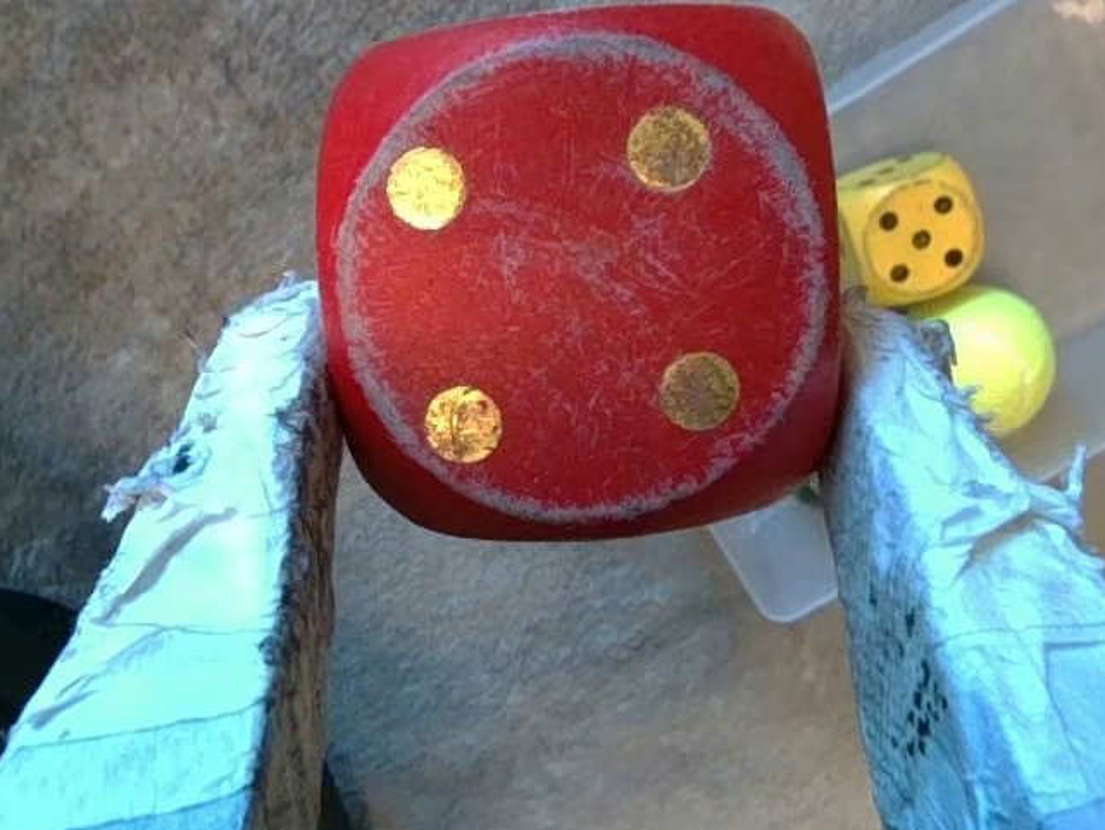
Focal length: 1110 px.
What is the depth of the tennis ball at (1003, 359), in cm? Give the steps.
Physical span ≈ 5.9 cm
Opposite edges: (958, 289), (1037, 410)
Span in the image = √((1037 − 958)² + (410 − 289)²) = 145 px
Distance from the camera = focal length × physical span ÷ span in the image = 1110 × 5.9 ÷ 145 = 45.2 cm
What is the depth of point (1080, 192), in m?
0.48
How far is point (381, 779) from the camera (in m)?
0.57
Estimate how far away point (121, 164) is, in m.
0.49
